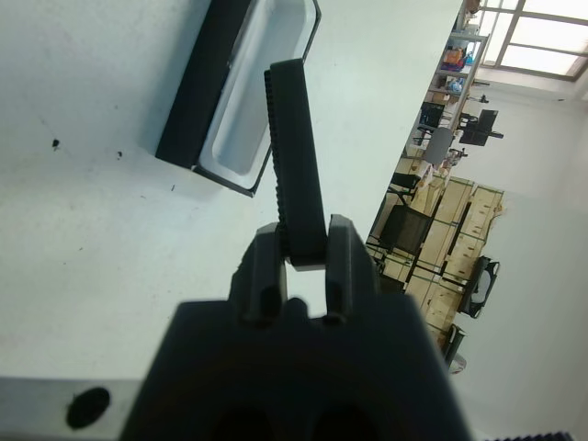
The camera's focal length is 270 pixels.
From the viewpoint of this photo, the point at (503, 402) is 280cm away.
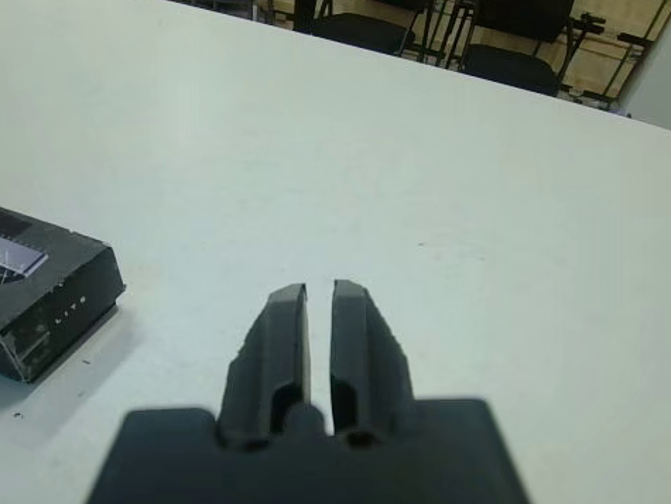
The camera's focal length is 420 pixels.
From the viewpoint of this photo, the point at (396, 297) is 21cm away.
